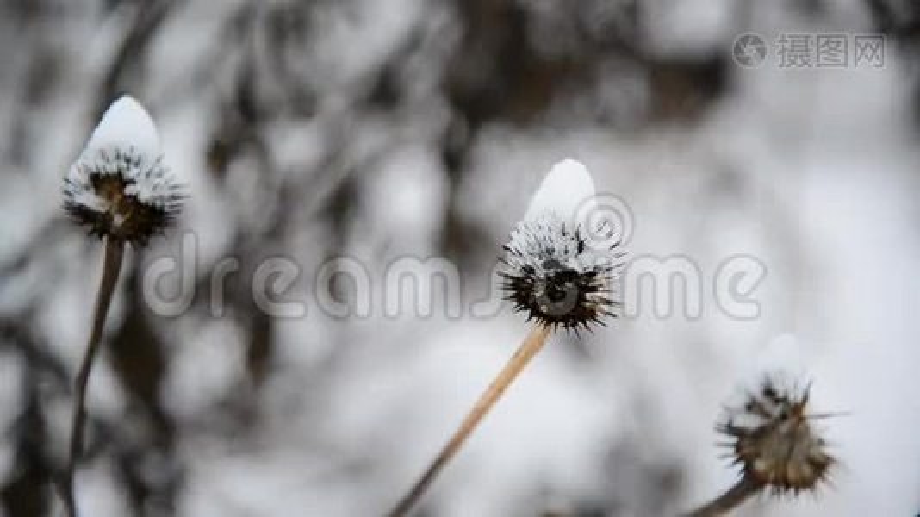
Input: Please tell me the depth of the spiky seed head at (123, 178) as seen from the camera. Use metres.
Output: About 0.432 metres.
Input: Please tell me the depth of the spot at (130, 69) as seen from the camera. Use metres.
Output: About 0.516 metres.
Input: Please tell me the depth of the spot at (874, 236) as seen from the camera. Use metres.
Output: About 0.504 metres.
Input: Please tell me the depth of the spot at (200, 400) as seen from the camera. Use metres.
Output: About 0.512 metres.
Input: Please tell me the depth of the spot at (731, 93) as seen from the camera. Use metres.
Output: About 0.510 metres.
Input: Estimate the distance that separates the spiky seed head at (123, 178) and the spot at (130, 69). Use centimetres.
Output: About 9.3 centimetres.
